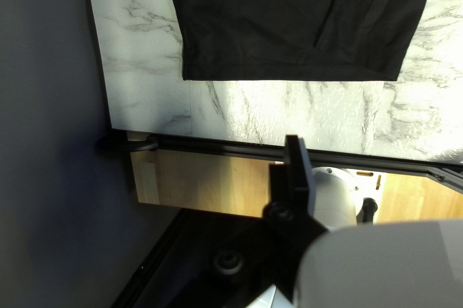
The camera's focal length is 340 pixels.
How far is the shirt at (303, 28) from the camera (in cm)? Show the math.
Real size ≈ 34.1 cm
Edge pixels: (180, 28), (416, 28)
Size in the image = 416 - 180 = 236 px
Distance from the camera = focal length * real size / size in the image = 340 * 34.1 / 236 = 49.1 cm
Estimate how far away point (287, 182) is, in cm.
12.2
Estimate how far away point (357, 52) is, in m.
0.486
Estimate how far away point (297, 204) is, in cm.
10.6
